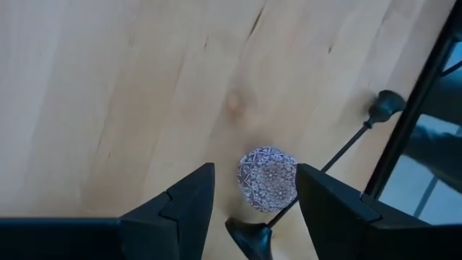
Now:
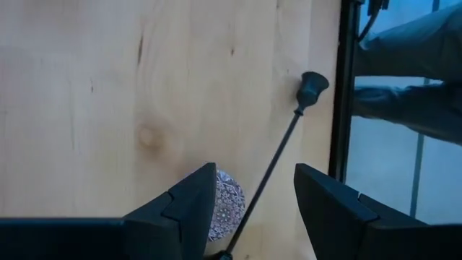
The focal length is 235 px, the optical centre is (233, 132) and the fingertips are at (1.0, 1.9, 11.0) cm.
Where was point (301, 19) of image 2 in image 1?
[398, 39]
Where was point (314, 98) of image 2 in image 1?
[387, 116]
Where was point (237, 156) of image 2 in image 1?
[299, 145]
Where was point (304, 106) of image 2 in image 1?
[374, 121]
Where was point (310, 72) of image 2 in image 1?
[388, 91]
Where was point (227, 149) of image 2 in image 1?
[293, 135]
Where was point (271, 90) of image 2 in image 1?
[348, 97]
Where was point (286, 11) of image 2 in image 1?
[389, 28]
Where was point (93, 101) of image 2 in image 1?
[202, 57]
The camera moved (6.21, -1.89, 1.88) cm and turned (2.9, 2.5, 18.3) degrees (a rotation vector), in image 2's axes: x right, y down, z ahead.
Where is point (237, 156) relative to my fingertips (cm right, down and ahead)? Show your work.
Same point in image 1: (299, 145)
Lens distortion: small
With the camera's turn undone = (299, 145) rotated by (-2.9, -2.5, -18.3) degrees = (291, 137)
Parallax in x = 291 - 237 = 54 px
Pixels from centre = 291 - 233 = 58 px
Depth = (focal length × move right - pixels from centre × move ahead) / parallax = (235 × 6.21 - 58 × 1.88) / 54 = (1459.35 - 109.04) / 54 = 1350.31 / 54 = 25.0 cm
Right of the camera = (x - centre x) × depth / focal length = (237 - 233) × 25.0 / 235 = 0.4 cm
Down from the camera = (y - centre y) × depth / focal length = (156 - 132) × 25.0 / 235 = 2.6 cm
From the fingertips = (right, down, depth) - fingertips = (0.4, 2.6, 25.0) - (1.0, 1.9, 11.0) = (-0.6, 0.7, 14.0) cm
Is that point where the fingertips would close? no
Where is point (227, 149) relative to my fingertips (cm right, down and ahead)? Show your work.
Same point in image 1: (293, 135)
Lens distortion: small
With the camera's turn undone = (293, 135) rotated by (-2.9, -2.5, -18.3) degrees = (282, 129)
Parallax in x = 282 - 227 = 55 px
Pixels from centre = 282 - 233 = 49 px
Depth = (focal length × move right - pixels from centre × move ahead) / parallax = (235 × 6.21 - 49 × 1.88) / 55 = (1459.35 - 92.12) / 55 = 1367.23 / 55 = 24.9 cm
Right of the camera = (x - centre x) × depth / focal length = (227 - 233) × 24.9 / 235 = -0.6 cm
Down from the camera = (y - centre y) × depth / focal length = (149 - 132) × 24.9 / 235 = 1.8 cm
From the fingertips = (right, down, depth) - fingertips = (-0.6, 1.8, 24.9) - (1.0, 1.9, 11.0) = (-1.6, -0.1, 13.9) cm
Is that point where the fingertips would close? no
